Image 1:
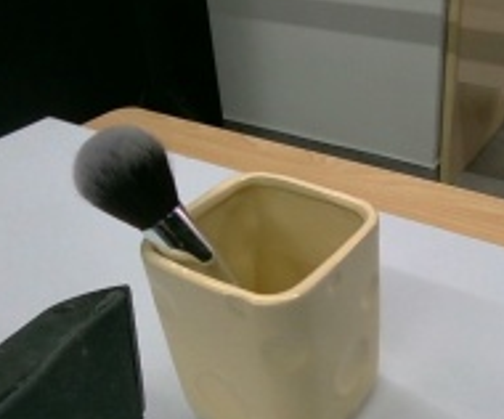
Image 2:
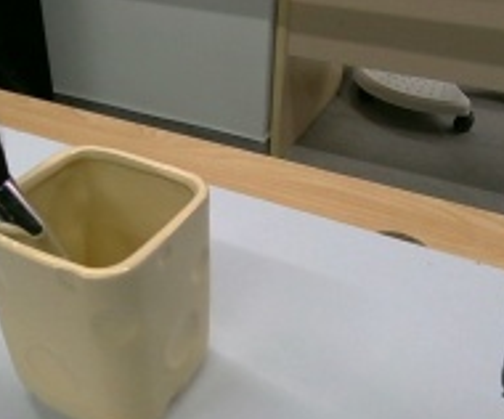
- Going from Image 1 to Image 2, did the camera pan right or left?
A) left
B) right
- B
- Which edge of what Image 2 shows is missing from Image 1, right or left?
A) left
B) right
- B
